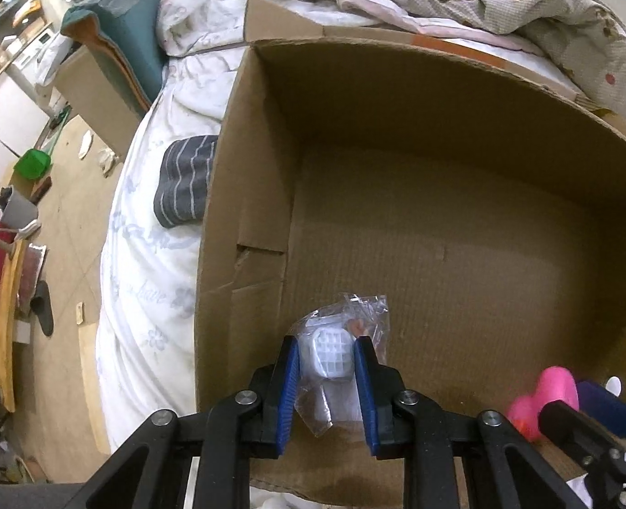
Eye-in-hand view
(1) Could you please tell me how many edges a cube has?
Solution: A cube has twelve edges.
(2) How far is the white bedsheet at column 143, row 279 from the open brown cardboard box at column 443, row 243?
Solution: 24.6 cm
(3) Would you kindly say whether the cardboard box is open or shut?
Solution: The cardboard box is open at the top.
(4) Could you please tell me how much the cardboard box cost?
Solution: Sorry, the photo can't show that.
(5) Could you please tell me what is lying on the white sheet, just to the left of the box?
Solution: A dark grey striped cloth
